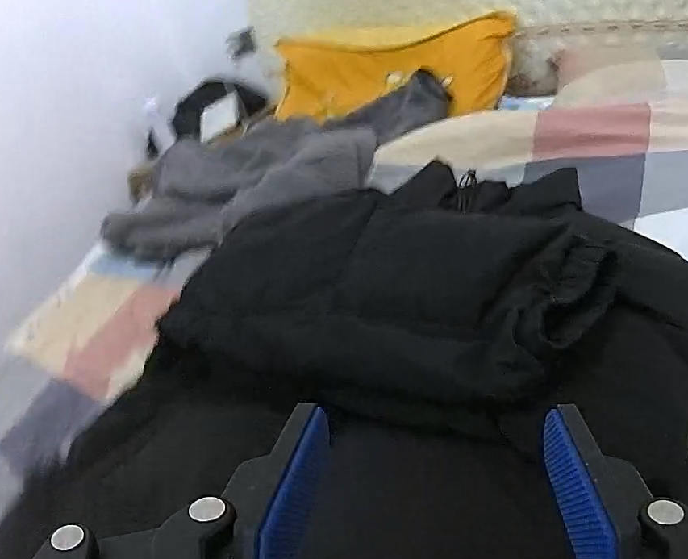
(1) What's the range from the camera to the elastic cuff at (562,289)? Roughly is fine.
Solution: Roughly 30 cm.
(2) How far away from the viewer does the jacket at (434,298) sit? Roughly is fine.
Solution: Roughly 33 cm.
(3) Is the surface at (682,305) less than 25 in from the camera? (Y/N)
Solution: Y.
